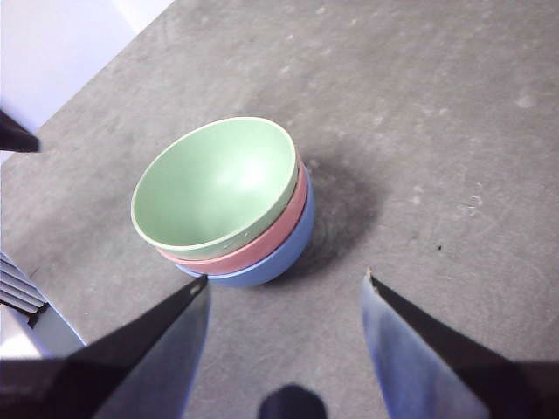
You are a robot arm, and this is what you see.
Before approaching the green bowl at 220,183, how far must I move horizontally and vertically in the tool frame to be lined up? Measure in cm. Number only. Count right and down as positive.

[-6.7, 5.0]

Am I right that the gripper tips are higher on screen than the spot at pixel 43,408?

Yes

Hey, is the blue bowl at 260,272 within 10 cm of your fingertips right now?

No

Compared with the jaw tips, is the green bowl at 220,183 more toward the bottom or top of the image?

Top

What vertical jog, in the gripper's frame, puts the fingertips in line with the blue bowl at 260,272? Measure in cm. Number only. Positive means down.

8.9

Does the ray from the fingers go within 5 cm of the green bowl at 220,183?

No

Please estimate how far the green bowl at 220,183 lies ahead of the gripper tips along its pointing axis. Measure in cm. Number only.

27.1

